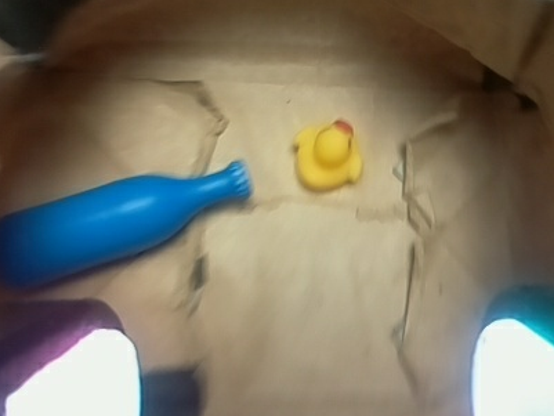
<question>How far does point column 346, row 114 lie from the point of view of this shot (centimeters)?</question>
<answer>23.5 centimeters</answer>
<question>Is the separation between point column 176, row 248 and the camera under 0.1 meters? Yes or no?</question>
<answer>No</answer>
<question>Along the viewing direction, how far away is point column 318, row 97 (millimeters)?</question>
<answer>235 millimeters</answer>
